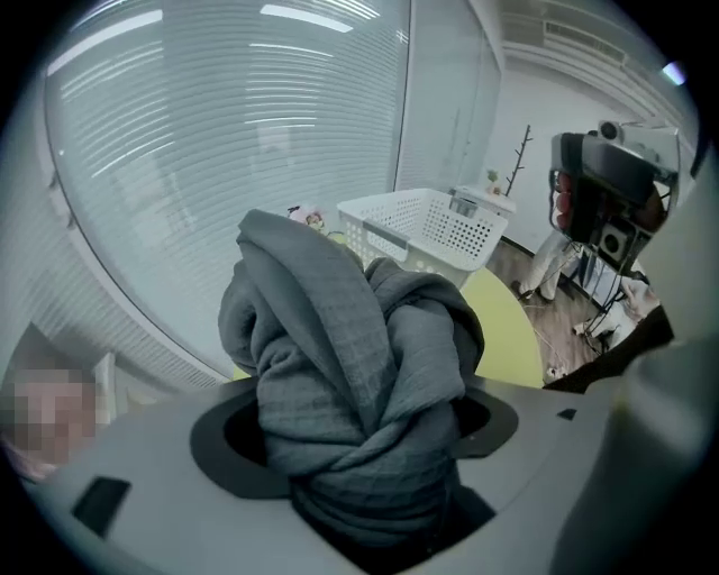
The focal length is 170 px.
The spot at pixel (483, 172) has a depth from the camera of 1826 millimeters.
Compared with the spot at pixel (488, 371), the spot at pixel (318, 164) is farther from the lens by 184 millimeters.
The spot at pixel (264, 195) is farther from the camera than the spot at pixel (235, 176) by 89 millimeters.
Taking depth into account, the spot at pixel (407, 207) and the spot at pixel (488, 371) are 467 millimeters apart.
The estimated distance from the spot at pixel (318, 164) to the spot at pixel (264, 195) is 208 millimeters.
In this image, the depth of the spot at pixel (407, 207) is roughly 453 millimeters.
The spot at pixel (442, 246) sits 520 millimeters from the camera.
